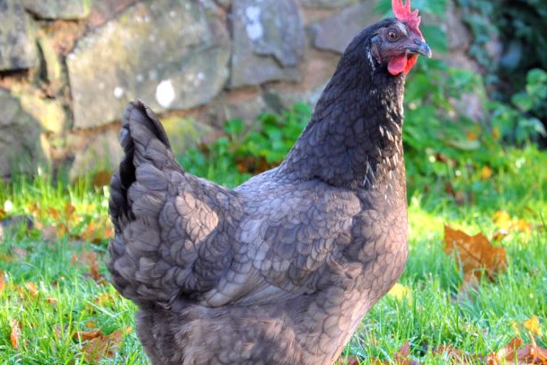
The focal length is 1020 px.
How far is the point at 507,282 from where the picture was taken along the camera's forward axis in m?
3.83

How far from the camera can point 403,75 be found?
116 inches

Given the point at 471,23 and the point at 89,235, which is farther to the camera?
the point at 471,23

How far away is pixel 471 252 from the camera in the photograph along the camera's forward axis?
159 inches

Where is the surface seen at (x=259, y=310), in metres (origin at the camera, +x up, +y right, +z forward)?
(-0.34, -0.04, 2.72)

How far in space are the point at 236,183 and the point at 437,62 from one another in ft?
5.13

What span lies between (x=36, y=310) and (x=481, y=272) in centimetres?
168

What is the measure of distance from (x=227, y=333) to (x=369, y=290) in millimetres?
429

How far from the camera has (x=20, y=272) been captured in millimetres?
3860

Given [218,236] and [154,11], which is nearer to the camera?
[218,236]

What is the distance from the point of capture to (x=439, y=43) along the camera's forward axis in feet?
19.0

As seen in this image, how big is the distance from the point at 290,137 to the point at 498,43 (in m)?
1.95

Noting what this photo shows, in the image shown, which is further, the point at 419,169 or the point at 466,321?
the point at 419,169

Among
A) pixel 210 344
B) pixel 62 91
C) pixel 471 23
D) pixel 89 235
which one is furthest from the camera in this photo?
pixel 471 23

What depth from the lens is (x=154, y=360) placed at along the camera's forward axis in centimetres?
277

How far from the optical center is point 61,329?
323cm

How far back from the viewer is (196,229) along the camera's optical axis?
270cm

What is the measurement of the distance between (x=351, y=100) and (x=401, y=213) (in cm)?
36

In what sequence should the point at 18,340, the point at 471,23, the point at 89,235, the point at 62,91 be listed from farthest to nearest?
the point at 471,23 → the point at 62,91 → the point at 89,235 → the point at 18,340

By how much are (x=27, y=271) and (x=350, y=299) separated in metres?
1.57

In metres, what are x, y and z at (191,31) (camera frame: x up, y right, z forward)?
(0.84, -0.45, 5.69)

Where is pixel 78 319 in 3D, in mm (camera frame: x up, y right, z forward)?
(-455, -643, 3455)

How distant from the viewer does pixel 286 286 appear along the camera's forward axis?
9.03 feet
